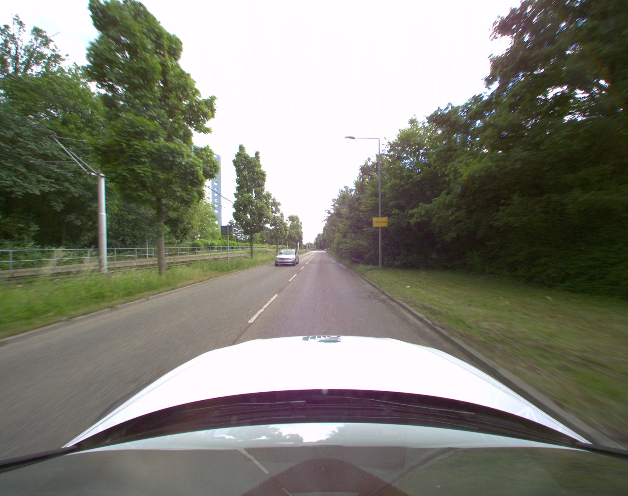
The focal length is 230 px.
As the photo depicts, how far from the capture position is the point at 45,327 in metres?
4.35

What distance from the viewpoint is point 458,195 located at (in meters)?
9.92

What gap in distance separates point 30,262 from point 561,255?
27.9m

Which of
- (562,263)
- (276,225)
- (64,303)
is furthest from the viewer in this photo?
(276,225)

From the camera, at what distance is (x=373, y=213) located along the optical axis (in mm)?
17519

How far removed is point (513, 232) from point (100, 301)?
44.4ft

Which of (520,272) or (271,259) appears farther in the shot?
(271,259)

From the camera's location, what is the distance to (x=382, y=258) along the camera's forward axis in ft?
51.3

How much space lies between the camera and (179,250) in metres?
32.4

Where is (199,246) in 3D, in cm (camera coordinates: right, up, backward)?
(-1862, -3, -3676)

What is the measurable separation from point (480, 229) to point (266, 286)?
974cm

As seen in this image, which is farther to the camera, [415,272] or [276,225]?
[276,225]

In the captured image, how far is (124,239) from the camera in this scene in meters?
23.3

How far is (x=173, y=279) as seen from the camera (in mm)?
9498

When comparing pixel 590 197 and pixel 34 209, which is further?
pixel 34 209

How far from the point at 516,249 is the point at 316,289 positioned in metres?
8.29

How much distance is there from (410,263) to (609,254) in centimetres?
878

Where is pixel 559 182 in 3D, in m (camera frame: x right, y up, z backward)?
(6.54, 1.73, -6.37)

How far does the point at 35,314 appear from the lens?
470 centimetres

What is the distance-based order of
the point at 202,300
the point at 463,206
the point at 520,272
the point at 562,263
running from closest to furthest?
the point at 202,300 → the point at 562,263 → the point at 520,272 → the point at 463,206

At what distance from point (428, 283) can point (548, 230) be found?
5423mm

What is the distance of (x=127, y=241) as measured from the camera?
23.9 m

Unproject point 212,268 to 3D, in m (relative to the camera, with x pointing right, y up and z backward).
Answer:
(-5.94, -1.23, -13.18)
